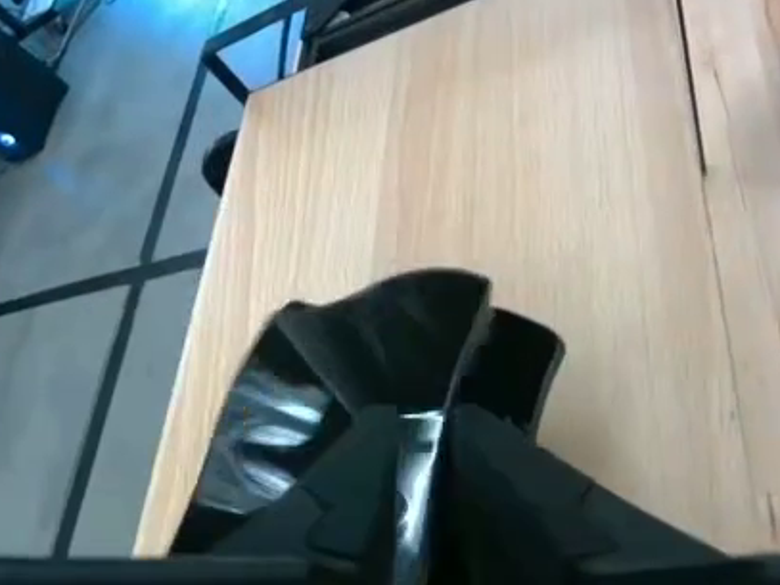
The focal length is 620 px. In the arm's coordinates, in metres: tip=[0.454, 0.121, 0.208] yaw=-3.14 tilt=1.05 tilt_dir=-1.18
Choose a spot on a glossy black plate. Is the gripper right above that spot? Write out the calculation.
Glossy black plate: pixel (367, 351)
Spot straight below the gripper: (427, 436)
Error right in the image ≈ -0.015 m
Error up in the image ≈ 0.024 m
Image right, in the arm's axes = (cos(yaw), sin(yaw)) = (cos(-3.14), sin(-3.14)) = (-1.000, -0.002)
Image up, in the arm's axes = (-sin(yaw), cos(yaw)) = (0.002, -1.000)
Move = error right × image right + error up × image up = -0.015 × (-1.000, -0.002) + 0.024 × (0.002, -1.000) = (0.015, -0.024) m
New position = tip + move = (0.454, 0.121) + (0.015, -0.024) = (0.469, 0.097) m
Length of the move = √(0.015² + (-0.024)²) = 0.028 m
Lined up (within 0.02 m)? 0.028 ≥ 0.02, so no
